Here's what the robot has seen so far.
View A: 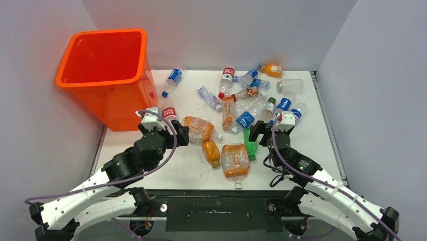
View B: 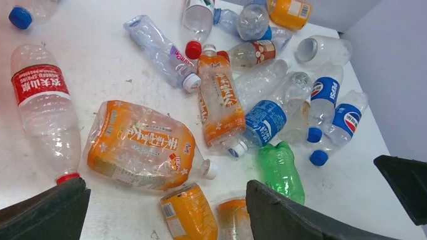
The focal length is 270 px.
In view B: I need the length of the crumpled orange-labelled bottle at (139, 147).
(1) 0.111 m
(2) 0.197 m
2
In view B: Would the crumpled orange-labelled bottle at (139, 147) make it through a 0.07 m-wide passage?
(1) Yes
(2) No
2
